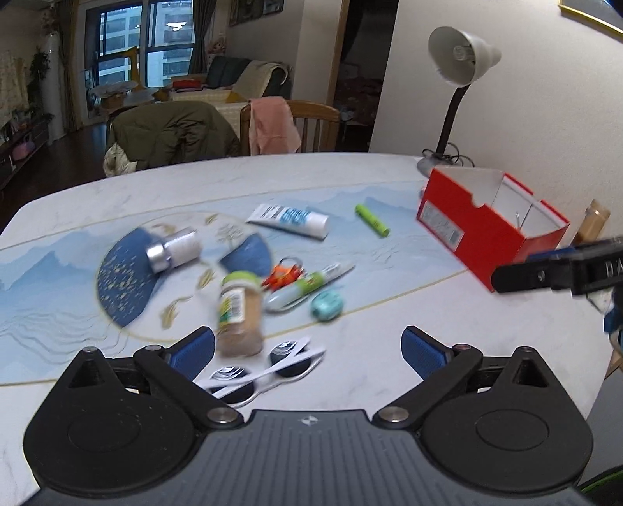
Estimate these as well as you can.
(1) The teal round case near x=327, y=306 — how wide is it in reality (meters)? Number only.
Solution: 0.039
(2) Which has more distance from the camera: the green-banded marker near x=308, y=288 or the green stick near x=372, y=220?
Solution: green stick
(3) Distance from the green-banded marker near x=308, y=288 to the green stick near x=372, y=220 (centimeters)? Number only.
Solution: 20.2
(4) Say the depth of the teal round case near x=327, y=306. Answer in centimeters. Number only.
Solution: 31.8
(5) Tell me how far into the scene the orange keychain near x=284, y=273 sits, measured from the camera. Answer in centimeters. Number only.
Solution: 35.8
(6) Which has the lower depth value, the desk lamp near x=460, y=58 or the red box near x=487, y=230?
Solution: red box
